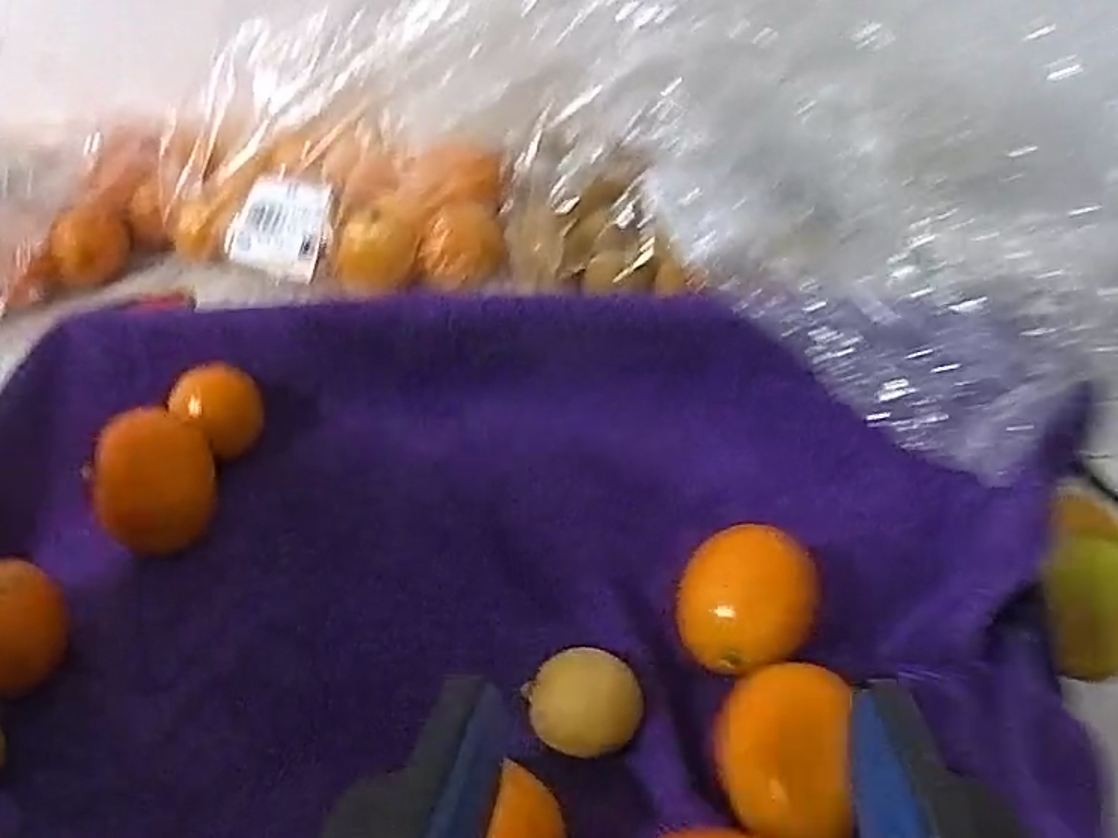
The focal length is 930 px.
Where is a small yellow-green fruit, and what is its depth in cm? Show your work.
Pixel: (583, 703)
Endpoints: (525, 702), (643, 702)
Size in the image = 643 - 525 = 118 px
Real size ≈ 2.6 cm
Depth = focal length * real size / size in the image = 930 * 2.6 / 118 = 20.5 cm
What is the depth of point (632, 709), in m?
0.20
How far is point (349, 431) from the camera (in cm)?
28.8
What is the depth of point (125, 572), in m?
0.25
